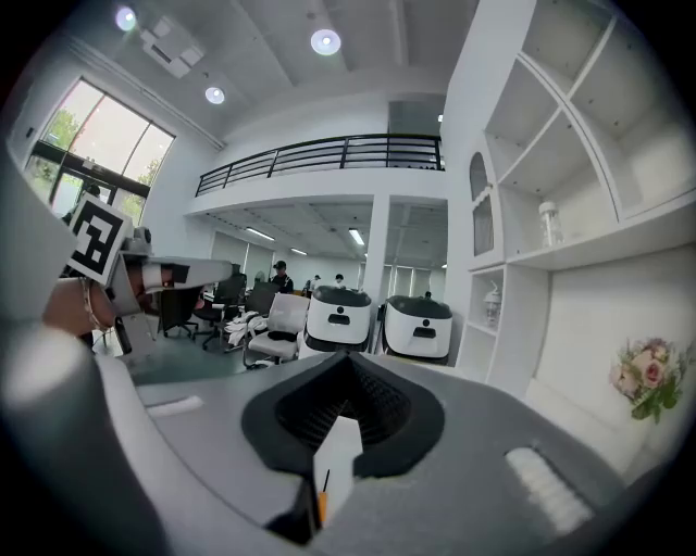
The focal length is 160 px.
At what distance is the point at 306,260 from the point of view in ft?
18.407

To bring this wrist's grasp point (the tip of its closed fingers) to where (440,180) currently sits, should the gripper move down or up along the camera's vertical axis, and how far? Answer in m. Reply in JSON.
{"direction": "up", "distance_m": 1.255}

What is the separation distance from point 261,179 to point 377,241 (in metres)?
2.384

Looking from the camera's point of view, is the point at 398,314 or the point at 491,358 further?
the point at 398,314

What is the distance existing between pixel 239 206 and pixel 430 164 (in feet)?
11.647

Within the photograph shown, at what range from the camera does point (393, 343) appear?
112.0cm

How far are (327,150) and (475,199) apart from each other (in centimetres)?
271.9

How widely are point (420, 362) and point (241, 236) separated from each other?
6.231 m

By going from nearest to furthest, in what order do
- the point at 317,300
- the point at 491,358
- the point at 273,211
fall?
1. the point at 491,358
2. the point at 317,300
3. the point at 273,211

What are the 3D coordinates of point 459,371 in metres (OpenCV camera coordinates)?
(0.534, 0.474, 0.623)

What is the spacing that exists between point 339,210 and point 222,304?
258.0cm

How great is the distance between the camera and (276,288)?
77.76 inches

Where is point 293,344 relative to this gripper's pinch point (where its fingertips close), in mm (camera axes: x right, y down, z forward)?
(-531, 659, 1394)

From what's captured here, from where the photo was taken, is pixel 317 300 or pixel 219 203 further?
pixel 219 203

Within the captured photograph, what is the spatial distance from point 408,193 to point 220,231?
573.6cm

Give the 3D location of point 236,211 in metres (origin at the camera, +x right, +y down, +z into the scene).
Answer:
(-2.875, -1.603, 3.630)

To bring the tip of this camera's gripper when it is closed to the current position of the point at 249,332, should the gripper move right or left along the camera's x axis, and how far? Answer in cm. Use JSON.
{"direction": "left", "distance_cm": 105.7}

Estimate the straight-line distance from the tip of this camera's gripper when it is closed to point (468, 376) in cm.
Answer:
82.7

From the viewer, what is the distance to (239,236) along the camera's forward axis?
5.113 metres

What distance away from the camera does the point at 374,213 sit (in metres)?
1.984

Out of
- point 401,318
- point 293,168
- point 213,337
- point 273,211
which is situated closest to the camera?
point 401,318

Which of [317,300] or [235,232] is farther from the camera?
[235,232]

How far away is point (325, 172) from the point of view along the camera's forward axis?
2212 mm

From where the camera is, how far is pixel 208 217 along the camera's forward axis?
13.420 ft

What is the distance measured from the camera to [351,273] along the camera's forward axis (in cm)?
517.2

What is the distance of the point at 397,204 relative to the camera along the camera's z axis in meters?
2.301

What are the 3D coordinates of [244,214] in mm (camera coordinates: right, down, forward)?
(-2716, -1540, 3762)
